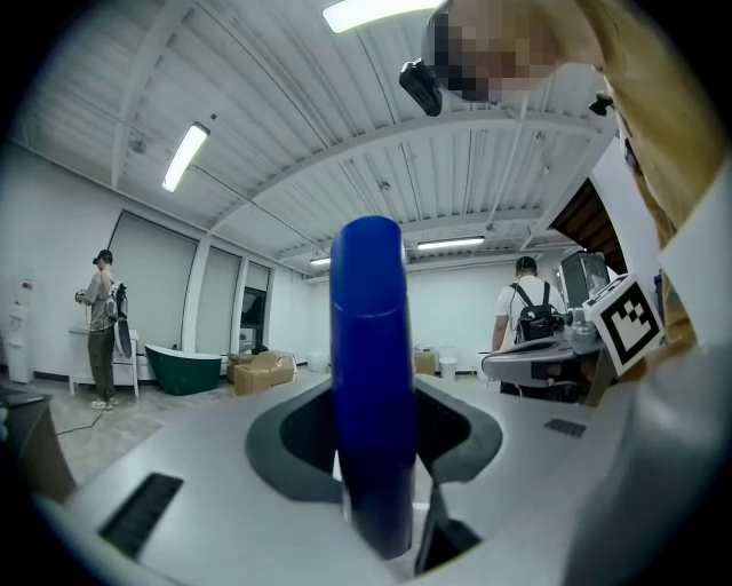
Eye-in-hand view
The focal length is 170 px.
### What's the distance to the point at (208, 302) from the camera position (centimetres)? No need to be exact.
260 cm

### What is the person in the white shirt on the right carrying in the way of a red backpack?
The backpack that person is wearing is black, not red.

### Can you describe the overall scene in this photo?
A fisheye view shows a bright room with white walls, a ribbed white ceiling and long ceiling lights. A blue upright object stands in the gripper in the foreground, while two people wearing caps and backpacks stand in the background. A green tub and cardboard boxes sit on the floor farther back.

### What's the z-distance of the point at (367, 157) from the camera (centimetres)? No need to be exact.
162 cm

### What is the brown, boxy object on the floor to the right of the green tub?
It is a cardboard box.

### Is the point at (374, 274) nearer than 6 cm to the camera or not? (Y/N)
N

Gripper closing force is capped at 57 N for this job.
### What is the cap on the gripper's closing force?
57 N

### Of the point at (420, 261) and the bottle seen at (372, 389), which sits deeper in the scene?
the point at (420, 261)

